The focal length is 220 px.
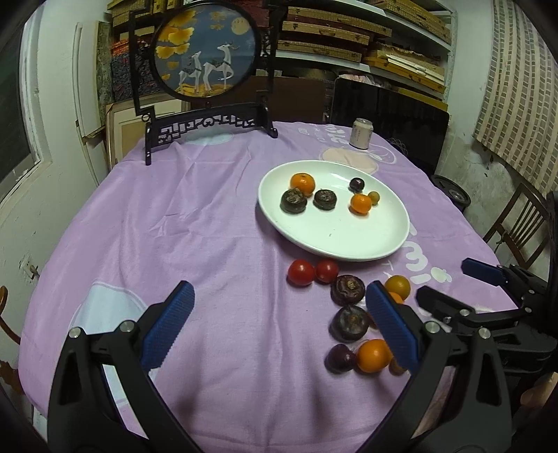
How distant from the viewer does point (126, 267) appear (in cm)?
23.1

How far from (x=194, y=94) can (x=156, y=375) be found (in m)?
0.600

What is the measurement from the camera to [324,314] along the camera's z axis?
22.3 centimetres

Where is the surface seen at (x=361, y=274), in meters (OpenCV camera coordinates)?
(0.110, 0.070, 0.265)

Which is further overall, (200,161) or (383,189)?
(200,161)

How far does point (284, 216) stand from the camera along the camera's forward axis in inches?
13.01

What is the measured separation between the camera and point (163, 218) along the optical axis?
1.018 ft

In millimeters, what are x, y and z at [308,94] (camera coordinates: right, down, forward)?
(180, -776, 1138)

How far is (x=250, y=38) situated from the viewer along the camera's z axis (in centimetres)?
42.9

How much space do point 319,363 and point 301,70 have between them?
143.7cm

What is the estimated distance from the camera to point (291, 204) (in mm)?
327

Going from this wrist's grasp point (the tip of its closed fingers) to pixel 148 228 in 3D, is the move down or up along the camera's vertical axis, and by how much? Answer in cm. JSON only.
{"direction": "up", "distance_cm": 2.3}

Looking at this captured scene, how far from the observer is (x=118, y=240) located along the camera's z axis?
10.39 inches

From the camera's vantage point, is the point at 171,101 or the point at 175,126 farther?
the point at 171,101

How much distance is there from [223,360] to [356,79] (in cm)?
150.4

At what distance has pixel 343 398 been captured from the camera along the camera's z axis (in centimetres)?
14.6

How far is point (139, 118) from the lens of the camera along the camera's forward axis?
3.404 feet

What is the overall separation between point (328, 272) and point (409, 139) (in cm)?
145.4

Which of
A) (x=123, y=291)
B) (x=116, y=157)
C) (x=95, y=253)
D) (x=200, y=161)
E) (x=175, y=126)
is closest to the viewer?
(x=123, y=291)

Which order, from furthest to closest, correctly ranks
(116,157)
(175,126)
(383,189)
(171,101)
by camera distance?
(116,157)
(171,101)
(175,126)
(383,189)

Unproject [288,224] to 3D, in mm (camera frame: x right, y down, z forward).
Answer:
(15, 4, 318)

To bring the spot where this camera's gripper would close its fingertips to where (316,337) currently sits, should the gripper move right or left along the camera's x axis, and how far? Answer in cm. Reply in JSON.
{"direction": "right", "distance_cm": 4.0}

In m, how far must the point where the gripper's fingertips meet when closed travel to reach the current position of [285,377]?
0.118

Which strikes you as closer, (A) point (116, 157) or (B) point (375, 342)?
(B) point (375, 342)

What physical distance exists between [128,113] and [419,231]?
1.566 metres

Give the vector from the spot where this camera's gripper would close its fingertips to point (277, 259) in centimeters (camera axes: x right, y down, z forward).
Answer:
(-0.2, 1.4, 14.3)

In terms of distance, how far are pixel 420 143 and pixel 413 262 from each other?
1413mm
